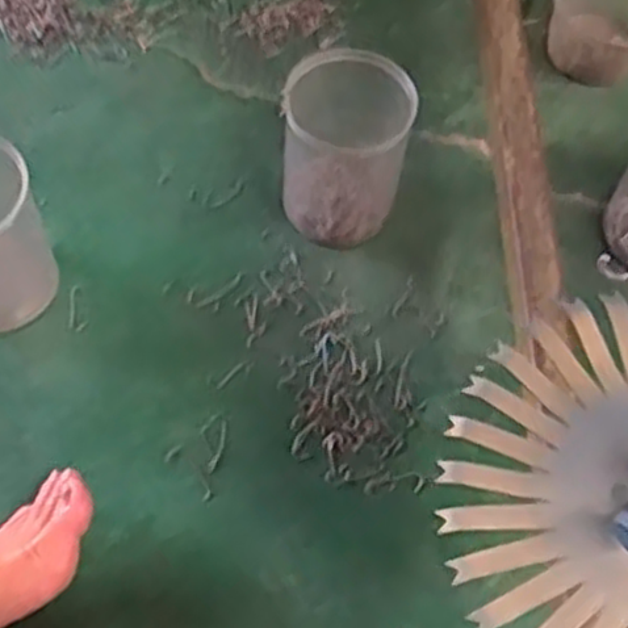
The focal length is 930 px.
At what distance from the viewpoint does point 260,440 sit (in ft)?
2.377

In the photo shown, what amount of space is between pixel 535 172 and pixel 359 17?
0.370 metres

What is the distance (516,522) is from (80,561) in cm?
37.1

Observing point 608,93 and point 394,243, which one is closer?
point 394,243

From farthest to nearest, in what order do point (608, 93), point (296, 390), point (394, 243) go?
point (608, 93), point (394, 243), point (296, 390)

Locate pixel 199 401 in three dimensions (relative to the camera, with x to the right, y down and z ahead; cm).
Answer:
(-9.1, 6.9, 73.8)

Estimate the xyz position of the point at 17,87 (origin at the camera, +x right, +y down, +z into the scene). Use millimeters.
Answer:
(-281, -215, 890)

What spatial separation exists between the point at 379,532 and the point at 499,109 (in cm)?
32.5

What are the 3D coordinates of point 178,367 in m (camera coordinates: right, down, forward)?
(-0.110, 0.043, 0.751)

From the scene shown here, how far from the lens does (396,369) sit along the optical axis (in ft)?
2.506

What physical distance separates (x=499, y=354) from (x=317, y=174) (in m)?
0.401

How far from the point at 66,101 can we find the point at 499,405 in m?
0.605

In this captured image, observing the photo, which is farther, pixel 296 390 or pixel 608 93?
pixel 608 93

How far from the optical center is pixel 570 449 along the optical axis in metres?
0.421

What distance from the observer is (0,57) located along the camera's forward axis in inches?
35.53

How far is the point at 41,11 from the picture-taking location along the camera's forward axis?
3.047ft

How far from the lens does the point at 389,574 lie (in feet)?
2.205

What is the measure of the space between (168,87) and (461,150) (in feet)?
0.935

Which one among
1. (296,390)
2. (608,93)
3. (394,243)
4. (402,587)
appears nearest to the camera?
(402,587)

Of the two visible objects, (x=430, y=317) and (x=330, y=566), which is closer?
(x=330, y=566)

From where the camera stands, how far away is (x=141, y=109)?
0.879m

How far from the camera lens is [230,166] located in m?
0.844

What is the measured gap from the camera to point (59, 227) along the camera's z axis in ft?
2.634
